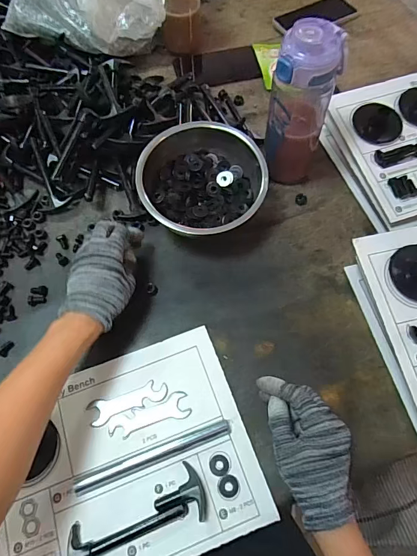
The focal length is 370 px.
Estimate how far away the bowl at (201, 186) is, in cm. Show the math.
Endpoints: (135, 179), (268, 179)
Actual size ~ 18.8 cm
Apparent size = 268 - 135 = 133 px
Distance from the camera = focal length * actual size / apparent size = 370 * 18.8 / 133 = 52.3 cm
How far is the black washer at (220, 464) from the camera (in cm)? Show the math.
Endpoints: (219, 454), (219, 477)
Actual size ~ 2.5 cm
Apparent size = 477 - 454 = 23 px
Distance from the camera = focal length * actual size / apparent size = 370 * 2.5 / 23 = 40.2 cm
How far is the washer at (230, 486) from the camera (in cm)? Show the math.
Endpoints: (228, 474), (228, 498)
Actual size ~ 2.6 cm
Apparent size = 498 - 474 = 24 px
Distance from the camera = focal length * actual size / apparent size = 370 * 2.6 / 24 = 40.1 cm
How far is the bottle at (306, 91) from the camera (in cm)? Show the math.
Endpoints: (320, 18), (278, 183)
Actual size ~ 22.4 cm
Apparent size = sqrt((320 - 278)**2 + (183 - 18)**2) = 170 px
Distance from the camera = focal length * actual size / apparent size = 370 * 22.4 / 170 = 48.8 cm
